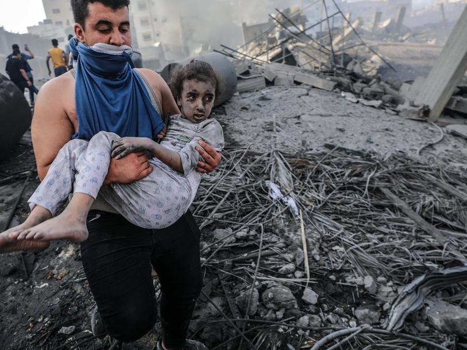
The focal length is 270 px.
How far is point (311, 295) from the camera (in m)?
2.252
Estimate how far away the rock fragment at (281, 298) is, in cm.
223.8
